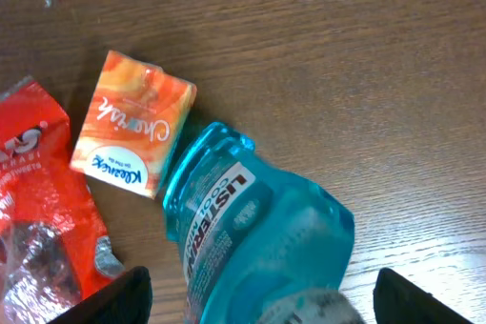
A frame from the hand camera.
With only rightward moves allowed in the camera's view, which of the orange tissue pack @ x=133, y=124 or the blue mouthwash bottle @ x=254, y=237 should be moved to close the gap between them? the orange tissue pack
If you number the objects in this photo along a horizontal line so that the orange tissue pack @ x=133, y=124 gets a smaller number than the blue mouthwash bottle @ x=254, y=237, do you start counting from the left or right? left
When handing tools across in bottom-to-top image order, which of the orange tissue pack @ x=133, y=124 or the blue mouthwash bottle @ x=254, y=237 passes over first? the blue mouthwash bottle
